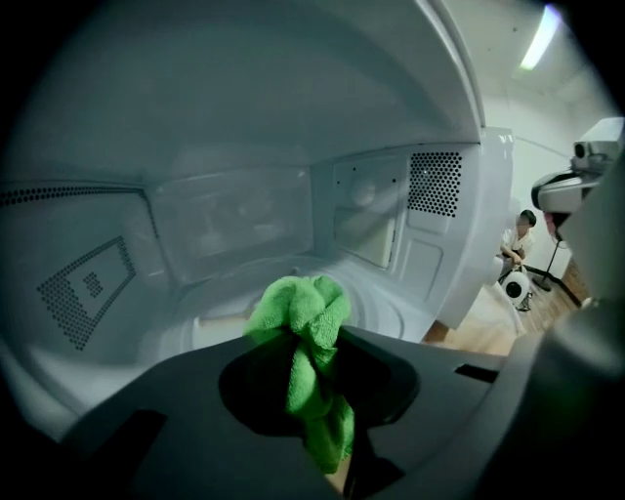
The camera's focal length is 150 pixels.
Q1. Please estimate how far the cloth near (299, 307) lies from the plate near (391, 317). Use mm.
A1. 123 mm

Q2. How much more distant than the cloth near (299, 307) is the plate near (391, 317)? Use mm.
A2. 62 mm

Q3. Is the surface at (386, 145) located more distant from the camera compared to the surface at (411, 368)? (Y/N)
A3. Y

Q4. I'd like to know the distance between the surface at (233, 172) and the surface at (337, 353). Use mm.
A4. 283 mm

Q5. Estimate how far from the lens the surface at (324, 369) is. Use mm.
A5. 81 mm

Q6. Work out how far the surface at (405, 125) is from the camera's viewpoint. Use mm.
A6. 93 mm

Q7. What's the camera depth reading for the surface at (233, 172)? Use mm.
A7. 216 mm

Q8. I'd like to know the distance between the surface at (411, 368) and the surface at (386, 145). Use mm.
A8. 188 mm

